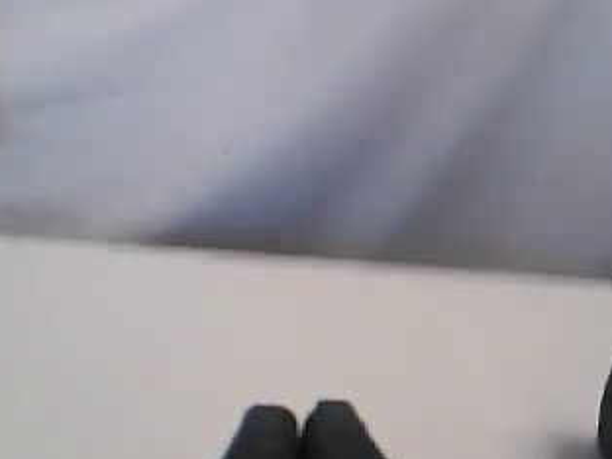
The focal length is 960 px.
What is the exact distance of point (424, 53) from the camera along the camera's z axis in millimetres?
835

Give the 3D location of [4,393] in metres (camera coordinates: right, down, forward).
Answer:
(-0.165, 0.090, 0.528)

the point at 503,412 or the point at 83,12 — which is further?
the point at 83,12

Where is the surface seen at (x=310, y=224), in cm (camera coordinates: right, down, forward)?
(0.4, -0.4, 88.8)

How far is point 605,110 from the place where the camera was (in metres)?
0.873

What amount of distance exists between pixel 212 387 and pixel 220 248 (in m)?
0.346

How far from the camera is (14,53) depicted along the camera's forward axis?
32.34 inches

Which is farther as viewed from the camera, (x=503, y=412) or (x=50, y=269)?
(x=50, y=269)

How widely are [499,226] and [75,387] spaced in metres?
0.495

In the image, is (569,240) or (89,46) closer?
(89,46)

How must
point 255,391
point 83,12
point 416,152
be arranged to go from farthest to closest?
point 416,152, point 83,12, point 255,391

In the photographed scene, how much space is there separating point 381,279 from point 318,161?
19.7 cm

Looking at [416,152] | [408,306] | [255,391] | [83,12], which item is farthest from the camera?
[416,152]

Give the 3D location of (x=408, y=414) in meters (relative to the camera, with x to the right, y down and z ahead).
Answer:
(0.058, 0.104, 0.541)

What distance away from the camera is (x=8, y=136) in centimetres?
84.9

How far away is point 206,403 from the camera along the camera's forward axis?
53.4cm

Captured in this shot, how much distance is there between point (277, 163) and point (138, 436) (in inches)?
15.84

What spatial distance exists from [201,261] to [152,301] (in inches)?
2.76

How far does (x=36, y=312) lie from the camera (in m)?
0.611

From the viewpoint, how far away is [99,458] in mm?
480

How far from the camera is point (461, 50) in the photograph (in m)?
0.841

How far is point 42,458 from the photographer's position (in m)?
0.478

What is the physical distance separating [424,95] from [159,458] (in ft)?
1.549
